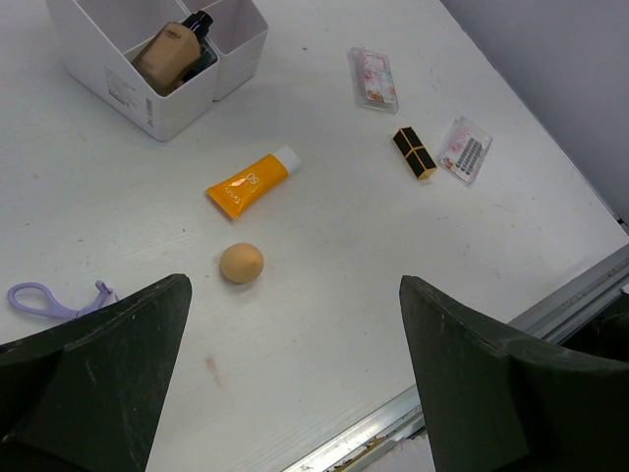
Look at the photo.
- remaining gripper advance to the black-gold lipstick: 0.35 m.
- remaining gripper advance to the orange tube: 0.24 m.
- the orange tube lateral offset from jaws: Left 0.06 m.
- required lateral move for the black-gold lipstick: Right.
